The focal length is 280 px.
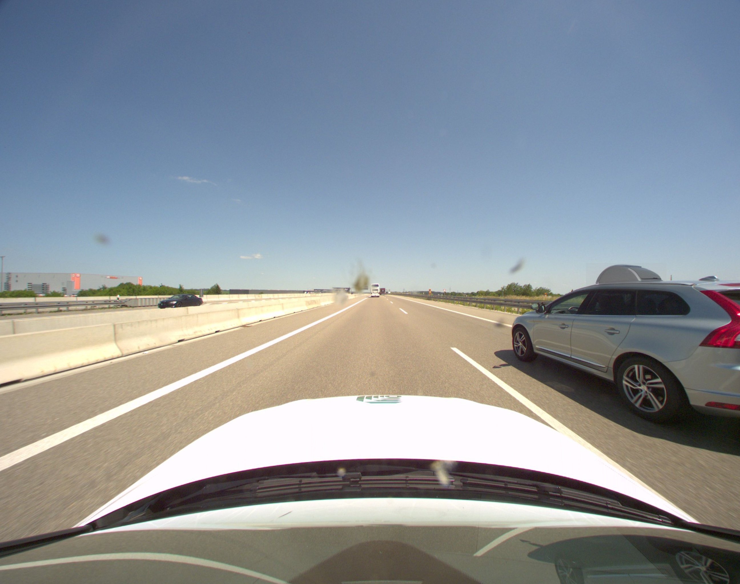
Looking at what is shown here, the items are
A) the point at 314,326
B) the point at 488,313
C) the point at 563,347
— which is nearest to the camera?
the point at 563,347

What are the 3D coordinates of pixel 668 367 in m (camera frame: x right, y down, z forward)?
(3.15, 0.82, 2.97)

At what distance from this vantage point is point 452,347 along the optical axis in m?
7.46

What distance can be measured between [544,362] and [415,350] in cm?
292

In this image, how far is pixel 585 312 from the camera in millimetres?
3949

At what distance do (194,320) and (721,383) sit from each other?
1192 centimetres

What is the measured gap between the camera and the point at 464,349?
23.7 ft

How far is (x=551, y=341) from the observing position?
16.5 feet

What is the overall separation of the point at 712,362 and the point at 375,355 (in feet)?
17.2

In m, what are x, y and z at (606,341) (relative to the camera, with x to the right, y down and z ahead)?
(3.15, 0.69, 3.78)

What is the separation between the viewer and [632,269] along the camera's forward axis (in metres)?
28.3

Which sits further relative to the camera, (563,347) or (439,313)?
(439,313)

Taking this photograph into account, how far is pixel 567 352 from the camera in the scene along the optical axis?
4.56 metres

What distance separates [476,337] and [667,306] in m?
5.97

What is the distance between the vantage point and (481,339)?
28.7 feet

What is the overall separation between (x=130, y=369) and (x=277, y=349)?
302cm

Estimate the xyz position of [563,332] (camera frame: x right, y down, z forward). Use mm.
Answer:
(3151, 693, 4635)

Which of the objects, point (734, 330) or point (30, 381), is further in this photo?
point (30, 381)

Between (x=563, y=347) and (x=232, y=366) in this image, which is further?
(x=232, y=366)

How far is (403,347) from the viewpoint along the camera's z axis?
7618 mm

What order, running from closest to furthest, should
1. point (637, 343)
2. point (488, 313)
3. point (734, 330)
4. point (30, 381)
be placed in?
point (734, 330) → point (637, 343) → point (30, 381) → point (488, 313)

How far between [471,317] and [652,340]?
12938mm

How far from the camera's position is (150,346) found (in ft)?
24.8
